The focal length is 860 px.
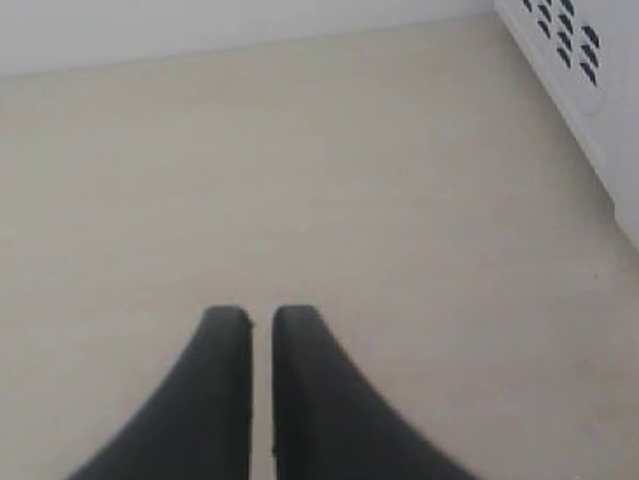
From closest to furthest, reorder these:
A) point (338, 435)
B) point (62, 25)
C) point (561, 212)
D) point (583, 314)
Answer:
point (338, 435), point (583, 314), point (561, 212), point (62, 25)

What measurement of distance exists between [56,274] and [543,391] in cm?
24.3

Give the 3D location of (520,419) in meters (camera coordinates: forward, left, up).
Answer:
(0.341, -0.076, -0.067)

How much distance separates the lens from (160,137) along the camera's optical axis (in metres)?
0.55

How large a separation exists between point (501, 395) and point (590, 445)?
0.04m

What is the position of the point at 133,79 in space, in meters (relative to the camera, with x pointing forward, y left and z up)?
(0.622, 0.137, 0.118)

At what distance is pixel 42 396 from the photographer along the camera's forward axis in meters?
0.37

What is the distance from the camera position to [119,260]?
0.44 meters

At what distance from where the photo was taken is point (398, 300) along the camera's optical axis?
1.316 ft

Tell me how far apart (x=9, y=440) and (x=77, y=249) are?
0.417 feet

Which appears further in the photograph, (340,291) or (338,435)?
(340,291)

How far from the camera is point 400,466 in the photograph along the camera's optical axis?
74mm

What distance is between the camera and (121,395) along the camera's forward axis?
0.37 m

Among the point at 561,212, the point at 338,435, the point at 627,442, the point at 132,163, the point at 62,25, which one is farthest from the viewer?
the point at 62,25

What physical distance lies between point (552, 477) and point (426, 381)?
61 mm

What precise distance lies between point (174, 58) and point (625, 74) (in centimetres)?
36.1

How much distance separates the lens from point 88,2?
1.989 feet

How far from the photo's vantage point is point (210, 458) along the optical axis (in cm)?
7.7

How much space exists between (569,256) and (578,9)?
12.6 cm

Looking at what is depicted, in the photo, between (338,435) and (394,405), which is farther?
(394,405)

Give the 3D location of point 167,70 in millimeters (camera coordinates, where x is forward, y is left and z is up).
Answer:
(628, 113, 126)

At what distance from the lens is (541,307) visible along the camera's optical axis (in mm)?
390

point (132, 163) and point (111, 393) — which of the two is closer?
point (111, 393)
